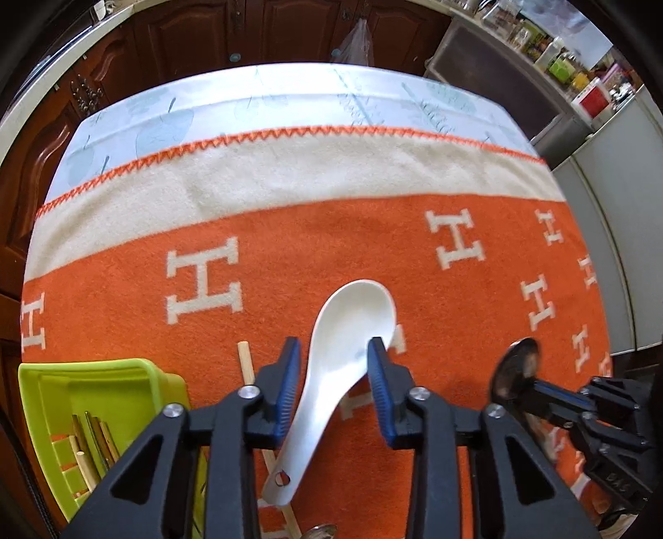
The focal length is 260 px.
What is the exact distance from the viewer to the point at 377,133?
189 mm

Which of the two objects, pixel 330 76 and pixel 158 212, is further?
pixel 330 76

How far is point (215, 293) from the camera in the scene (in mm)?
130

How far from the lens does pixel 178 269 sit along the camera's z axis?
0.130 metres

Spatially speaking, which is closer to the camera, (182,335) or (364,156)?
(182,335)

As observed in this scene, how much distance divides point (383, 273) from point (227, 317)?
93mm

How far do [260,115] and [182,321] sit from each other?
0.567 ft

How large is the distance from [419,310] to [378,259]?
4.0cm

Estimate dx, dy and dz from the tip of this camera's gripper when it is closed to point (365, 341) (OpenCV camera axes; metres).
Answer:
(0.019, -0.004, 0.001)

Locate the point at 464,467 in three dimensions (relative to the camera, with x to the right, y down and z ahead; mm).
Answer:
(94, 130, 124)

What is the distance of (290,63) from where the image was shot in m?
0.218

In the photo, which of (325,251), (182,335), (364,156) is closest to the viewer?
(182,335)

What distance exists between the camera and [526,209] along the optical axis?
207 mm

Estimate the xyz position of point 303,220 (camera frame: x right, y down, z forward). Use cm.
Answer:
(-1.6, -3.7, 15.2)

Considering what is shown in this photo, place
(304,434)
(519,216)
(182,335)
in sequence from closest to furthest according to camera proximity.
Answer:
(304,434) → (182,335) → (519,216)

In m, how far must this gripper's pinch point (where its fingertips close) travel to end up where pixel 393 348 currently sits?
0.038

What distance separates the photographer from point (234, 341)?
125mm

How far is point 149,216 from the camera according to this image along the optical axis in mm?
134

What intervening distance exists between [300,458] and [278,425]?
0.039 meters

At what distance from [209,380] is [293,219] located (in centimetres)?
10.5

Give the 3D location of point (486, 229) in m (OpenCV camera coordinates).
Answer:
(0.131, -0.044, 0.181)

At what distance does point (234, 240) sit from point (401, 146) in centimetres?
15.5

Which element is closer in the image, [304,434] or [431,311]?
[304,434]

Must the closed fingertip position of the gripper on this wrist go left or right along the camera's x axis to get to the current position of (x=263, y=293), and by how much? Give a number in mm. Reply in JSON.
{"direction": "left", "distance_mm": 36}

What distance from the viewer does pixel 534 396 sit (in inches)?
3.94

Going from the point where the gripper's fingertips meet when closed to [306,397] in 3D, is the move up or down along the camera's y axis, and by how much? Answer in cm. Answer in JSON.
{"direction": "down", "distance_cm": 2.1}

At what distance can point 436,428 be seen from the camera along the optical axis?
0.060 m
